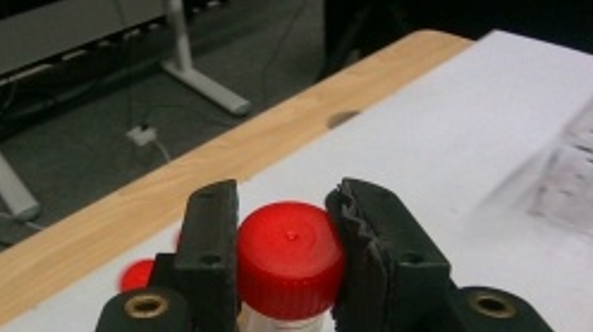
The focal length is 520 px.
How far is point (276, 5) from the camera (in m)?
2.39
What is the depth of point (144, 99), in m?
1.85
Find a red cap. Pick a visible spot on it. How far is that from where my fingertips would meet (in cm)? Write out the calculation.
Where the fingertips would meet: at (283, 242), depth: about 11.4 cm
Red cap: at (290, 247), depth: about 8.4 cm
Forward = object depth - fingertip depth = 8.4 - 11.4 = -3.0 cm
Right of the fingertips: about -0.1 cm
Down from the fingertips: about -0.1 cm
Total distance = sqrt(forward^2 + right^2 + down^2) = sqrt((-3.0)^2 + (-0.1)^2 + (-0.1)^2) = 3.0 cm
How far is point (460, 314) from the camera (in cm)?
6.8
